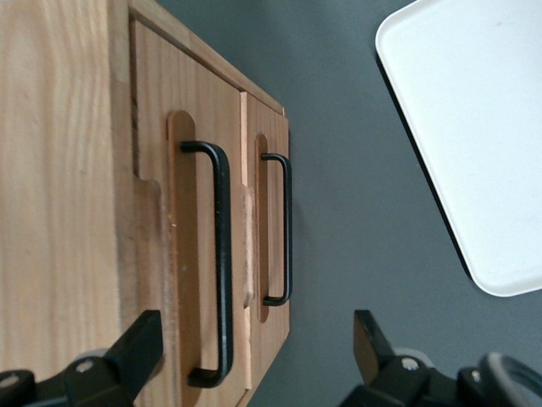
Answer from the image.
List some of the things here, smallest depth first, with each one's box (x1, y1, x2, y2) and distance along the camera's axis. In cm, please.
- wooden cabinet: [0, 0, 290, 407]; 16.8 cm
- white tray: [376, 0, 542, 297]; 40.4 cm

